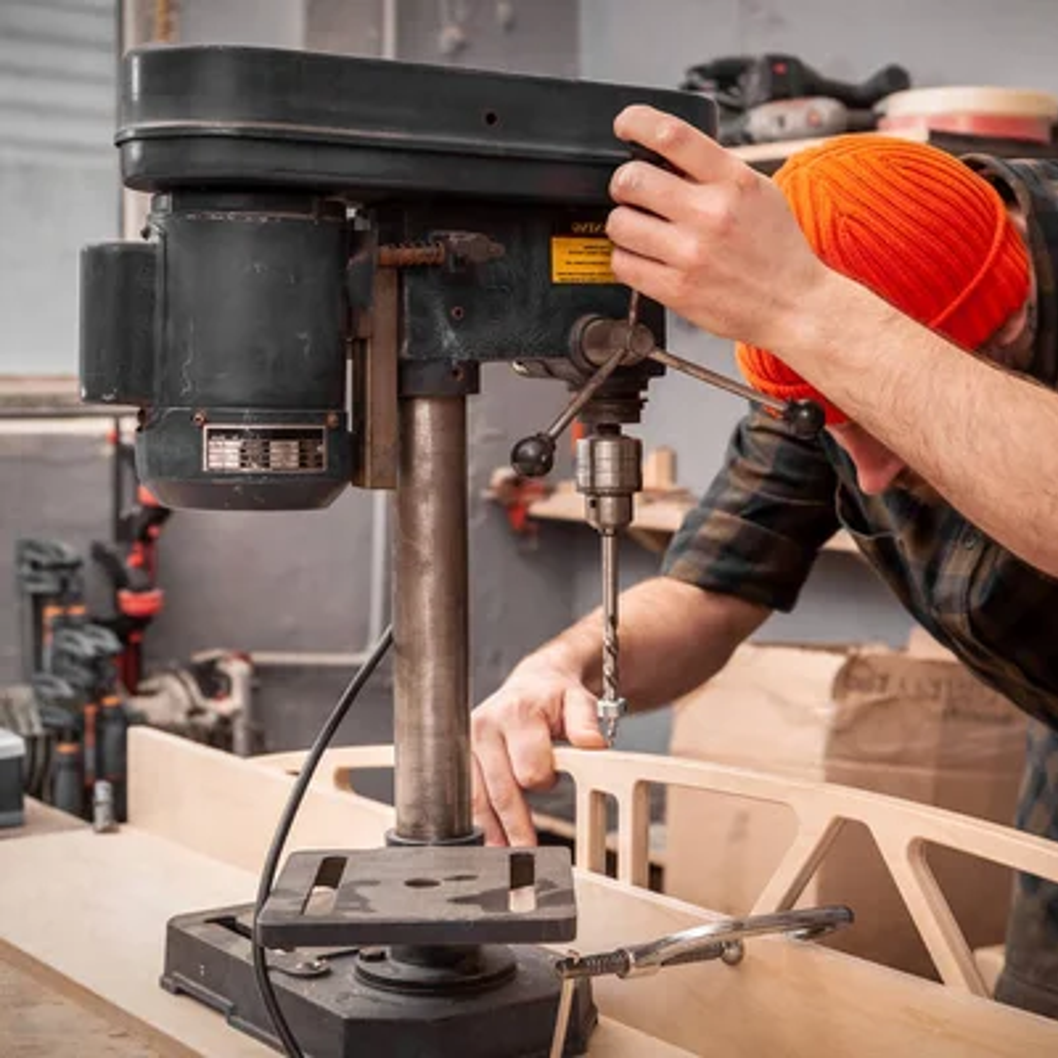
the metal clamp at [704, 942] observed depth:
1.96 meters
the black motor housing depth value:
1.82 meters
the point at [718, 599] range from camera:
2.58 meters
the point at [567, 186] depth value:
1.87 meters
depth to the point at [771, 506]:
2.57 meters
